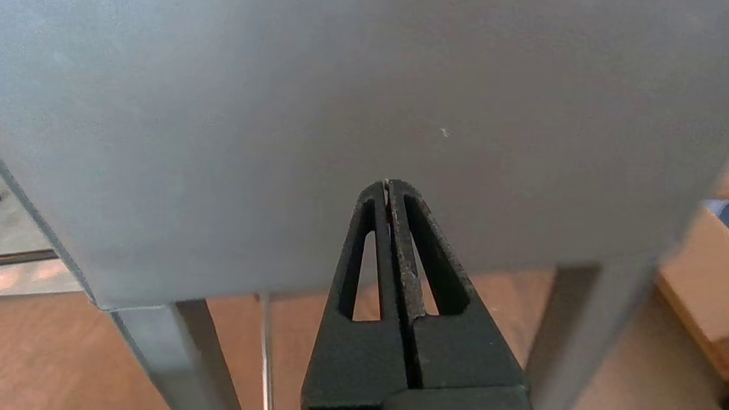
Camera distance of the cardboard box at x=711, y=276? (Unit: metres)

approx. 0.702 meters

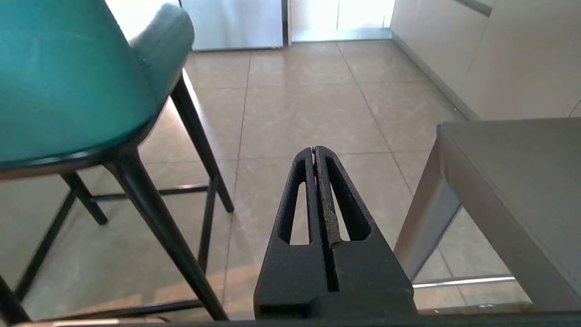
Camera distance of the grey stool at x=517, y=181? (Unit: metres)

approx. 0.254 meters

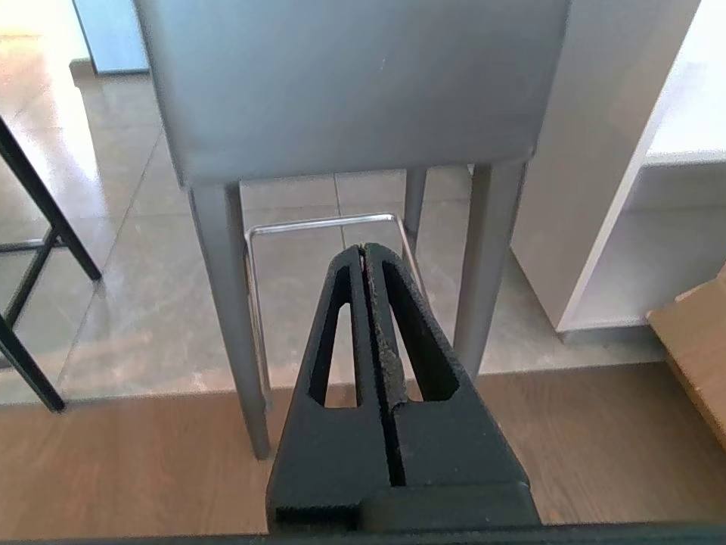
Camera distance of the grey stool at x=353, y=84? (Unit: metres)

approx. 0.445 meters

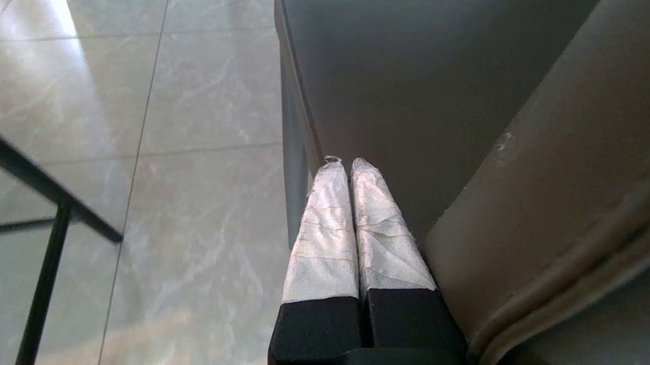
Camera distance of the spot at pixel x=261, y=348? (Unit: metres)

approx. 0.692 meters

